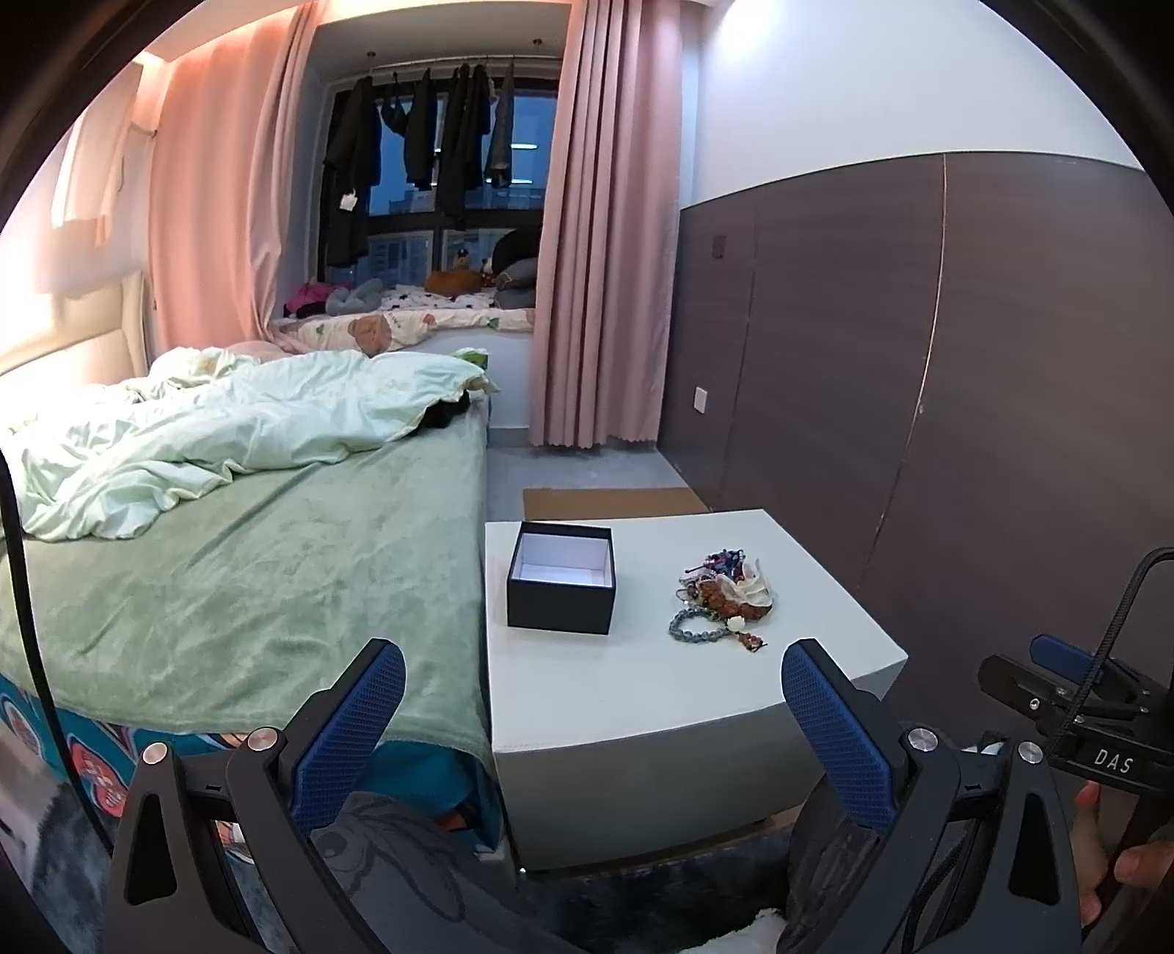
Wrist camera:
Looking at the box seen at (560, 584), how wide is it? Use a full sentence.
The span of the box seen at (560, 584) from edge to edge is 4.0 inches.
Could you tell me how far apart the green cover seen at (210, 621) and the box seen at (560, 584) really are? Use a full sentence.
In the real scene, the green cover seen at (210, 621) and the box seen at (560, 584) are separated by 16.0 inches, point to point.
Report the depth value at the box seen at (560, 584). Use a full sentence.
The distance between the lens and the box seen at (560, 584) is 16.2 inches.
